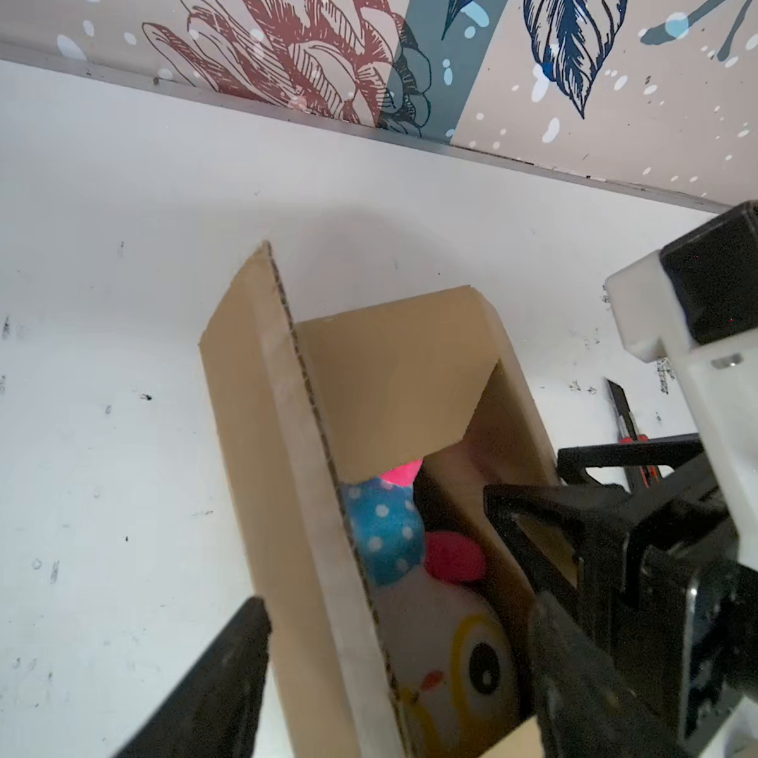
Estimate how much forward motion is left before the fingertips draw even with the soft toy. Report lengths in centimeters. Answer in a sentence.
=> The along-axis distance from the fingertips to the soft toy works out to 8.4 cm.
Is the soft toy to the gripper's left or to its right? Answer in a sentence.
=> To center on the soft toy, the arm must translate right.
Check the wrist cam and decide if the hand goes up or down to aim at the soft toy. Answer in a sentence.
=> In image space, the end effector points at the soft toy after moving down.
